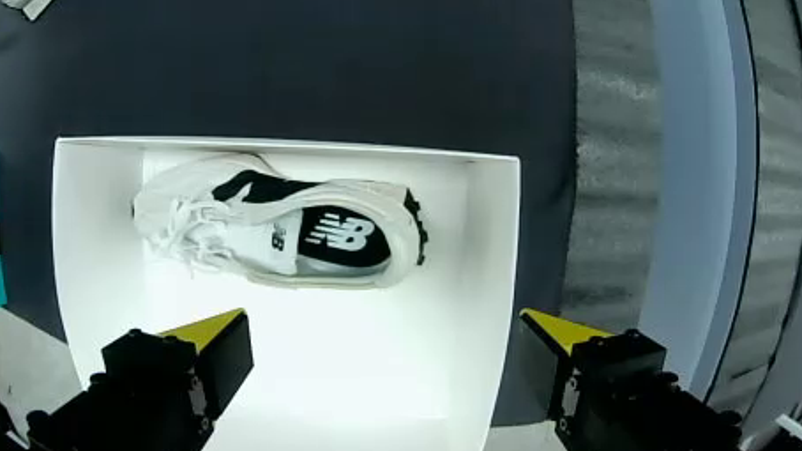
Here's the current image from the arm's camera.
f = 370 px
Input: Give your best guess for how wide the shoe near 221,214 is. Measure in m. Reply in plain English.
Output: About 0.089 metres.
